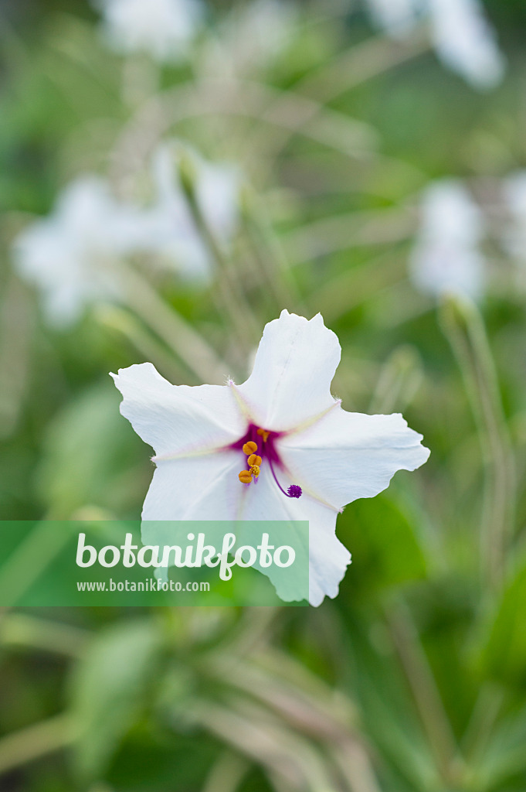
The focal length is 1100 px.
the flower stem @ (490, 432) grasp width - 0.3 centimetres.
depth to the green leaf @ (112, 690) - 15.2 centimetres.
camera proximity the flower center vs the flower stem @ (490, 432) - The flower center.
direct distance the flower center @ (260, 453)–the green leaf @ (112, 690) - 5.9 centimetres.
